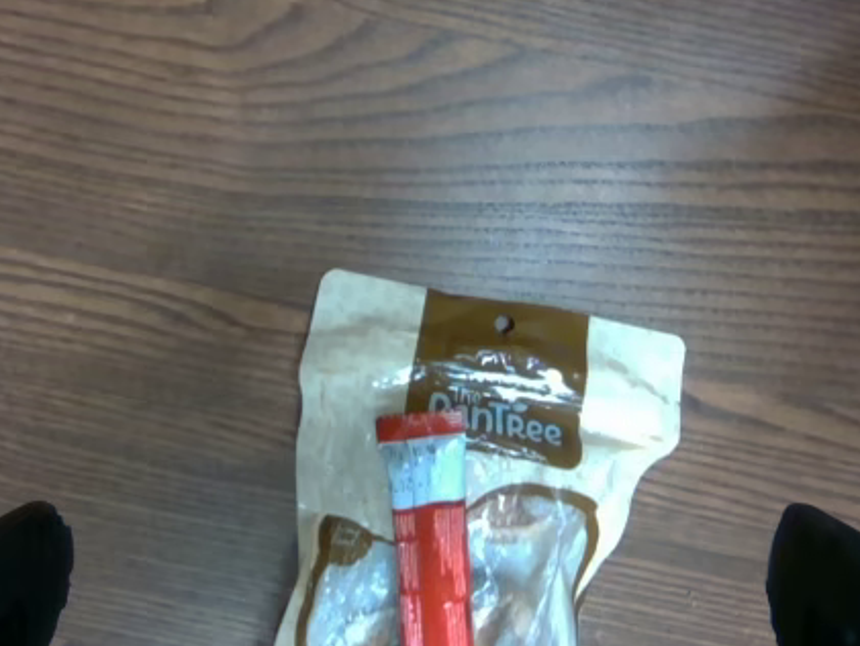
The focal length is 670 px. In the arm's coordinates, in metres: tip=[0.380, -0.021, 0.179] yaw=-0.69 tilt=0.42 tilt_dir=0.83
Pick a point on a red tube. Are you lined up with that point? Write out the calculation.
Red tube: pixel (423, 440)
Where the gripper would land: (397, 379)
Gap right in the picture ≈ 0.011 m
Gap up in the picture ≈ -0.022 m
Picture right, in the arm's axes = (cos(yaw), sin(yaw)) = (cos(-0.69), sin(-0.69)) = (0.771, -0.637)
Picture up, in the arm's axes = (-sin(yaw), cos(yaw)) = (0.637, 0.771)
Move = gap right · picture right + gap up · picture up = 0.011 · (0.771, -0.637) + (-0.022) · (0.637, 0.771) = (-0.006, -0.024) m
Target = tip + move = (0.380, -0.021) + (-0.006, -0.024) = (0.374, -0.045) m
Distance to move = √((-0.006)² + (-0.024)²) = 0.025 m
Lined up (within 0.02 m)? 0.025 ≥ 0.02, so no
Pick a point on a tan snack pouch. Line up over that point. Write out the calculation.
Tan snack pouch: pixel (560, 379)
Where the gripper would land: (397, 379)
Gap right in the picture ≈ 0.065 m
Gap up in the picture ≈ -0.001 m
Picture right, in the arm's axes = (cos(yaw), sin(yaw)) = (cos(-0.69), sin(-0.69)) = (0.771, -0.637)
Picture up, in the arm's axes = (-sin(yaw), cos(yaw)) = (0.637, 0.771)
Move = gap right · picture right + gap up · picture up = 0.065 · (0.771, -0.637) + (-0.001) · (0.637, 0.771) = (0.049, -0.042) m
Target = tip + move = (0.380, -0.021) + (0.049, -0.042) = (0.429, -0.063) m
Distance to move = √(0.049² + (-0.042)²) = 0.065 m
Already lined up (within 0.02 m)? 0.065 ≥ 0.02, so no
